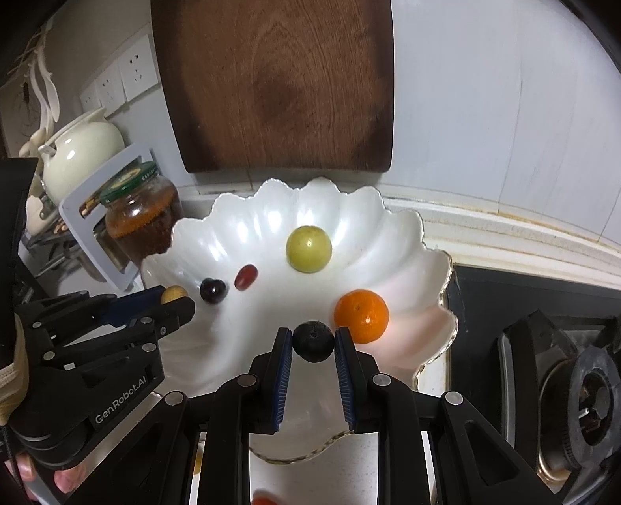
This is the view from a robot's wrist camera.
Operator: Between point 342,190 and point 206,75, which is at greater depth? Answer in JSON.
Robot: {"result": "point 342,190"}
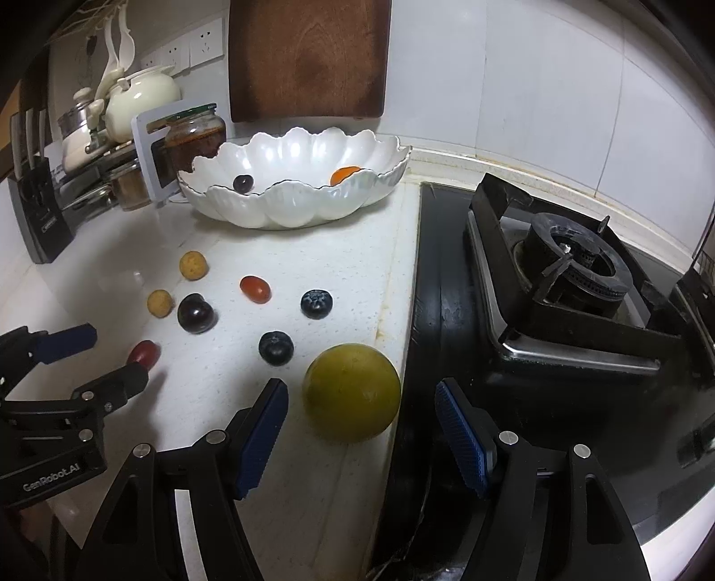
Operator: Between point 261,97 and point 557,283, which is at greater depth? Answer in JSON.
Robot: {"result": "point 261,97"}
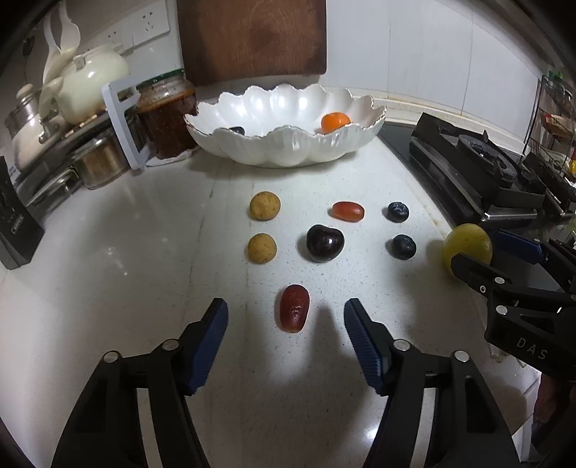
Operator: Between point 371,102 and point 304,135, which is at greater depth? Answer in JSON.
Robot: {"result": "point 371,102"}
